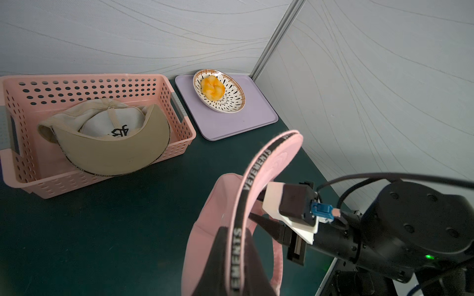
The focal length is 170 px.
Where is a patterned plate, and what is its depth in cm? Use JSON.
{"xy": [230, 100], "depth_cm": 64.1}
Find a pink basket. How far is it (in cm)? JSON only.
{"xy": [77, 89], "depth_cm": 36.5}
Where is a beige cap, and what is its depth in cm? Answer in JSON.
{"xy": [109, 151], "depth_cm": 29.6}
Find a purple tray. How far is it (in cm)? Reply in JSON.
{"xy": [246, 120], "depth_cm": 63.7}
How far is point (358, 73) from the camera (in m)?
0.56
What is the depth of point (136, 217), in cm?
33.6
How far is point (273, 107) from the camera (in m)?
0.84
